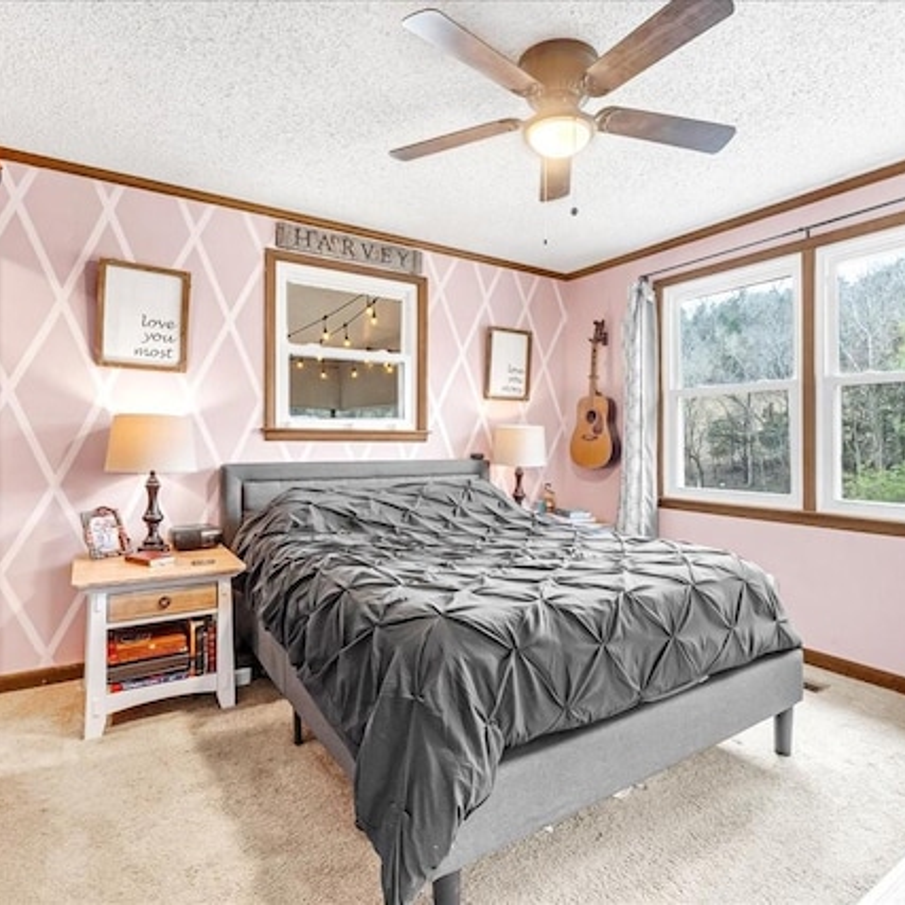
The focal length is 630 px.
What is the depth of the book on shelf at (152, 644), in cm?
264.3
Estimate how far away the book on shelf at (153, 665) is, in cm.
263.1
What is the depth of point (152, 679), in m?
2.615
